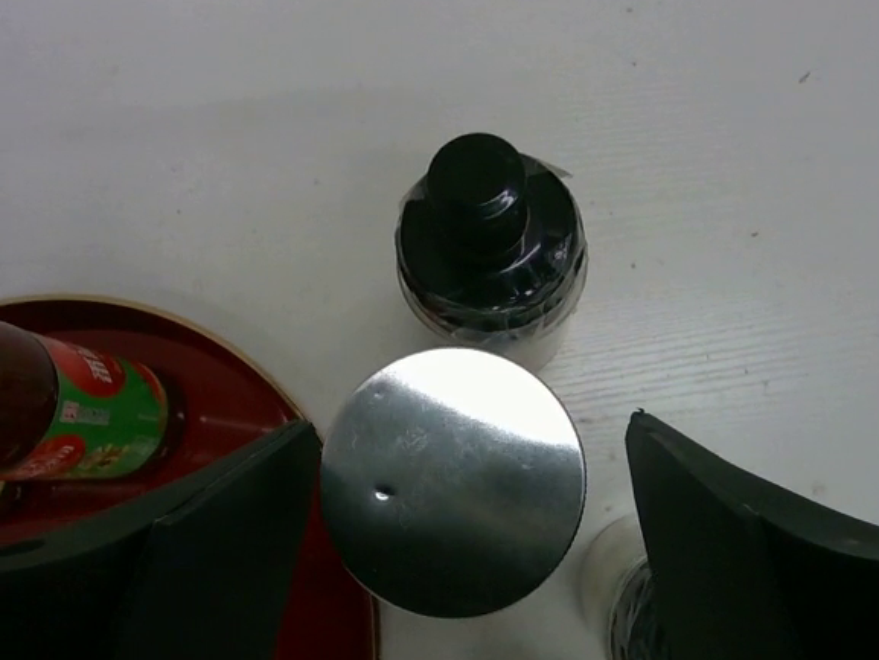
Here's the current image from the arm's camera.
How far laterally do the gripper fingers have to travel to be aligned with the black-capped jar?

right by 0.6 centimeters

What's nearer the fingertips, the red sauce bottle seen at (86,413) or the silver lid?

the silver lid

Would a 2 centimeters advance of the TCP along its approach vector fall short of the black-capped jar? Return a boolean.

true

